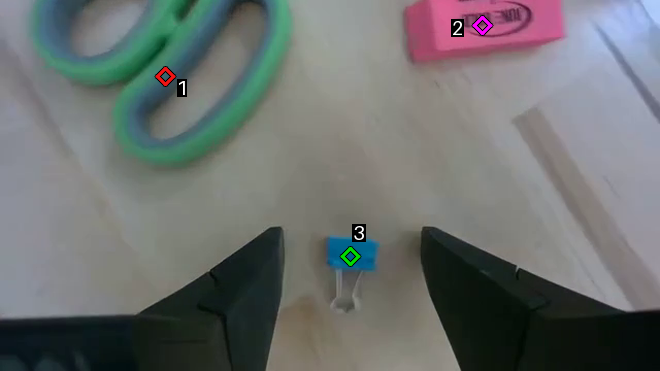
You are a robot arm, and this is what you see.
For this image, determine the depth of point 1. 108 mm
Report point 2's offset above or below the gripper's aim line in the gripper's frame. Up 66 mm
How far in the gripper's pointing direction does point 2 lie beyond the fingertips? 25 mm
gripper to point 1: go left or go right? Left
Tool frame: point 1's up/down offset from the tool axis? Up 50 mm
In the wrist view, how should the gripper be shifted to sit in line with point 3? Left 3 mm / down 2 mm
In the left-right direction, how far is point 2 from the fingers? Right 40 mm
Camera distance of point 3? 104 mm
